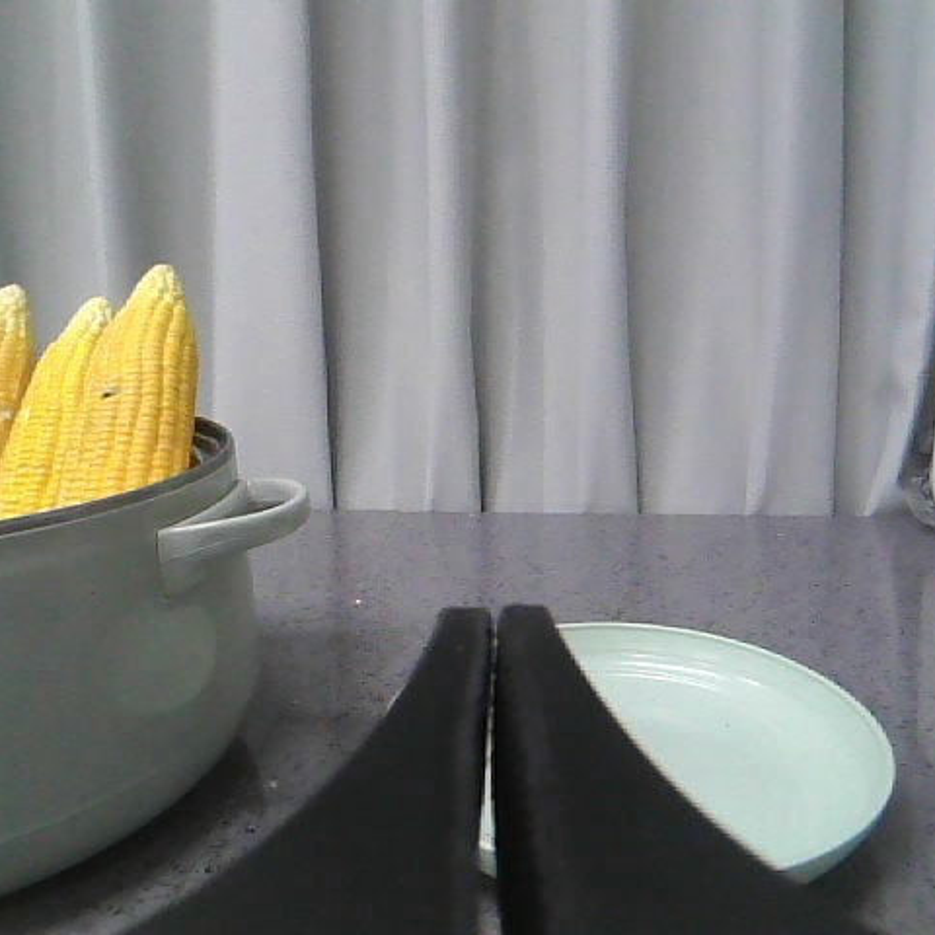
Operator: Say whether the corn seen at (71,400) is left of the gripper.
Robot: yes
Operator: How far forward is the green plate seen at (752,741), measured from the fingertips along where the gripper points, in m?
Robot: 0.226 metres
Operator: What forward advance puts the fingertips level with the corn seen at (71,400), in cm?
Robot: 30.5 centimetres
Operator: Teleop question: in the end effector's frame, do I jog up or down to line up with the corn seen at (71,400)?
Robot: down
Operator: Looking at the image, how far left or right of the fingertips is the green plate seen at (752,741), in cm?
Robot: 10.7 centimetres right
